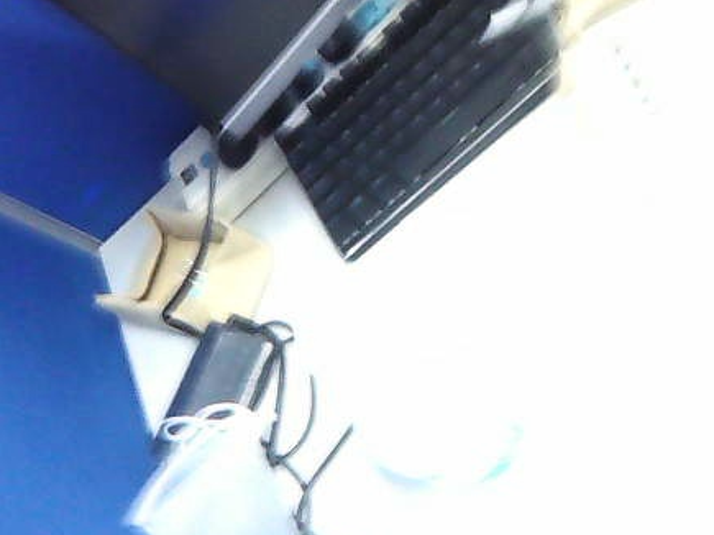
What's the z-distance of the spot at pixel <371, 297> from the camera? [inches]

The depth is 22.2 inches.

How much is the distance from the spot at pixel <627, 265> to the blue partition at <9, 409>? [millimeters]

About 429 millimeters apart.

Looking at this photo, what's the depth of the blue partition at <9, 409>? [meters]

About 0.543 meters.

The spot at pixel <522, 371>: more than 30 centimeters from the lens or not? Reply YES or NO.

YES

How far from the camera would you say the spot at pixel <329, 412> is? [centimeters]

Its depth is about 54.4 centimeters.

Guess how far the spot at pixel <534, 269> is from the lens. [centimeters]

About 49.4 centimeters from the camera.

